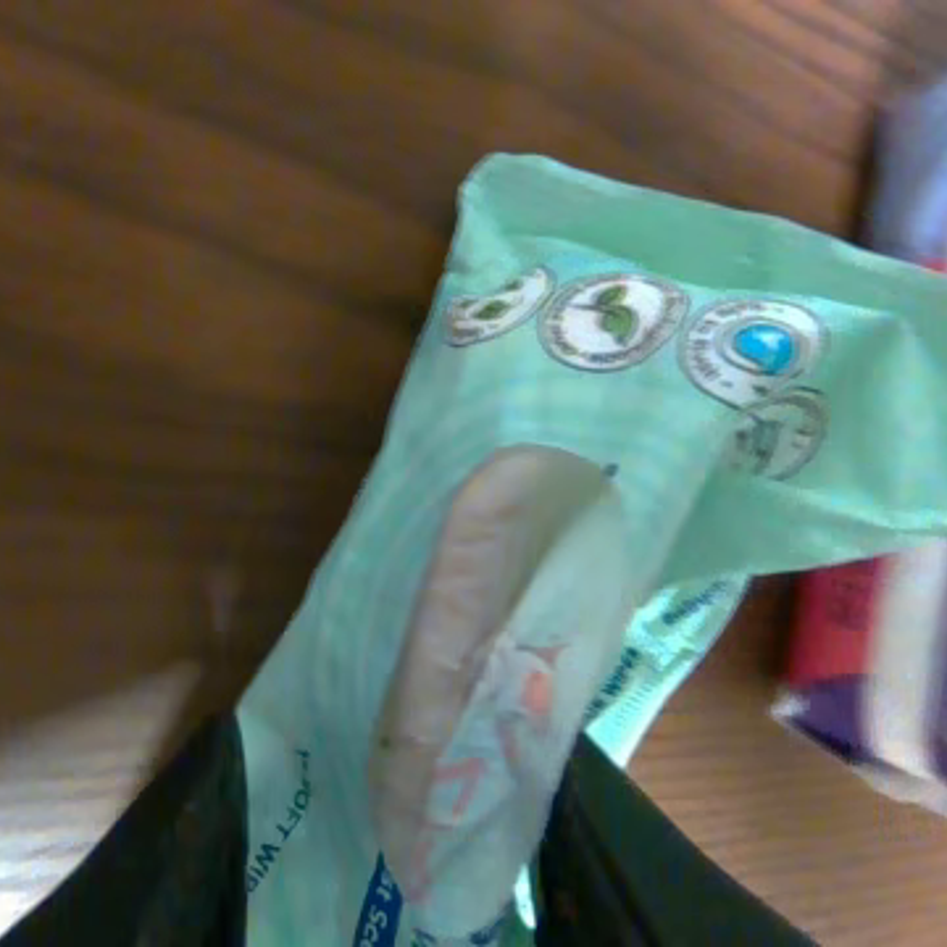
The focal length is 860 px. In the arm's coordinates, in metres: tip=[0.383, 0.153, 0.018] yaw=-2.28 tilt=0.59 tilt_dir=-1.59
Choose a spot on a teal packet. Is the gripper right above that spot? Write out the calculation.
Teal packet: pixel (716, 403)
Going straight down, the gripper lands at: (358, 783)
Error right in the image ≈ 0.031 m
Error up in the image ≈ 0.042 m
Image right, in the arm's axes = (cos(yaw), sin(yaw)) = (cos(-2.28), sin(-2.28)) = (-0.651, -0.759)
Image up, in the arm's axes = (-sin(yaw), cos(yaw)) = (0.759, -0.651)
Move = error right × image right + error up × image up = 0.031 × (-0.651, -0.759) + 0.042 × (0.759, -0.651) = (0.012, -0.051) m
Goal = tip + move = (0.383, 0.153) + (0.012, -0.051) = (0.395, 0.102) m
Length of the move = √(0.012² + (-0.051)²) = 0.052 m
Lined up (within 0.02 m)? 0.052 ≥ 0.02, so no
